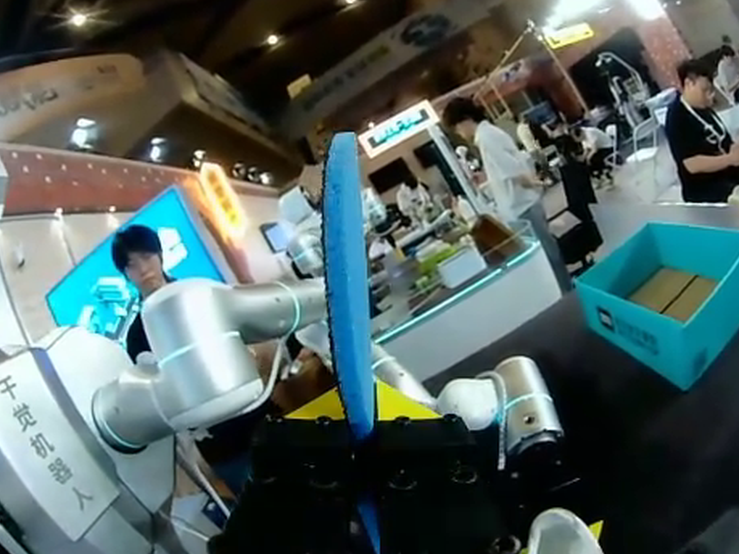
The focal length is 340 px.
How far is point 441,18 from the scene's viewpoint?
481.2cm

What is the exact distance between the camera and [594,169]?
12.066 feet

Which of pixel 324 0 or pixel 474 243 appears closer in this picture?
pixel 474 243

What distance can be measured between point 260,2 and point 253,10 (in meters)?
0.166

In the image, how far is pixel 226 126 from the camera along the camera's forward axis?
15.047 ft

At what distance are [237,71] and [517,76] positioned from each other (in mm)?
5119

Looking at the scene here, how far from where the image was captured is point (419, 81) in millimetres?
5702

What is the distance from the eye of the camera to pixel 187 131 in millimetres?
3994

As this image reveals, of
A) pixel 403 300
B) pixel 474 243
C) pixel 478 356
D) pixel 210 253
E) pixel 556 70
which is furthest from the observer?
pixel 556 70

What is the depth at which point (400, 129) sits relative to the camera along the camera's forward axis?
611.2cm

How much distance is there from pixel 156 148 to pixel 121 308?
3.541 meters

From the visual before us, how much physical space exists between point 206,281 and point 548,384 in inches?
27.11

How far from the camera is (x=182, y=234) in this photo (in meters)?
1.335

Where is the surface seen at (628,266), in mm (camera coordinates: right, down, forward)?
(650, -16, 668)

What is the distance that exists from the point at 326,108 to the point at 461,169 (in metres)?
4.303

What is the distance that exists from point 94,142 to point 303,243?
3.212 meters

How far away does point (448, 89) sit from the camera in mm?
5723

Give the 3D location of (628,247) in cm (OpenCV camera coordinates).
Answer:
(64.3, -6.4, 65.8)

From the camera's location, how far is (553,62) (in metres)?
4.587

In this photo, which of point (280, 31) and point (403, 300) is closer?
point (403, 300)

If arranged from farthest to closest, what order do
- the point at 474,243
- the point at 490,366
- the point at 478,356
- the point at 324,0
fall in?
the point at 324,0 → the point at 474,243 → the point at 478,356 → the point at 490,366

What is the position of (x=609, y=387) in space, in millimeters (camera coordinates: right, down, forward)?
(462, 219, 510)

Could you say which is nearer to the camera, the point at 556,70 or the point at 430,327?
the point at 430,327
